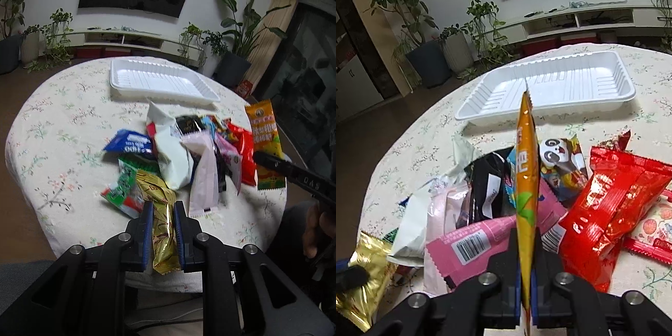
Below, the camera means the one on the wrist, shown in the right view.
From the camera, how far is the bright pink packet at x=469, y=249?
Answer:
roughly 12.8 cm
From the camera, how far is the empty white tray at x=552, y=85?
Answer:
roughly 39.6 cm
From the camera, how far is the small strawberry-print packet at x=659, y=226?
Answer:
roughly 12.8 cm
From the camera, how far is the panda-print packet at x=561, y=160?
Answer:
roughly 17.6 cm
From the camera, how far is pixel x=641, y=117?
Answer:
roughly 23.7 cm
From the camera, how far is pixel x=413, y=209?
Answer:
roughly 19.3 cm
